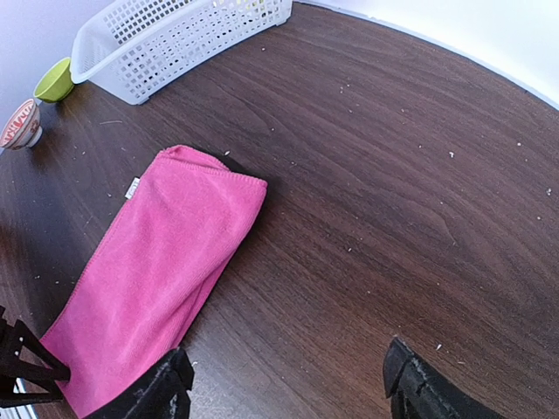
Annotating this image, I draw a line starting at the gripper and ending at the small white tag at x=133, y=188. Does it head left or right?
Left
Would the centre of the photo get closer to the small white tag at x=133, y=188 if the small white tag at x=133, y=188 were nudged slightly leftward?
No
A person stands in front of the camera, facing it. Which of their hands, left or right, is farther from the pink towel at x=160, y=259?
Left
